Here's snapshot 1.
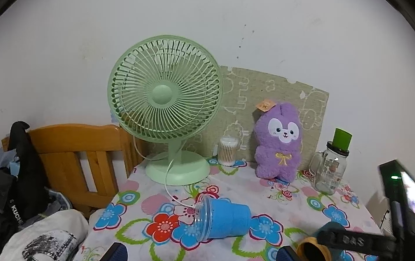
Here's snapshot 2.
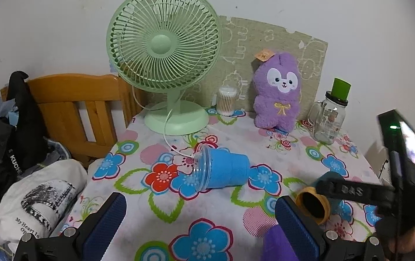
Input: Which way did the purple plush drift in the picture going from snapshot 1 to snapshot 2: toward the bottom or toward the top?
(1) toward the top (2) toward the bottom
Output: 1
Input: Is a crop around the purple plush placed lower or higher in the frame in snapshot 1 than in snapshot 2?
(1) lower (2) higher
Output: 1
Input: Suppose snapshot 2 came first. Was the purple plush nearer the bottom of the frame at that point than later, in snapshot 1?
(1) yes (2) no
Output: 2
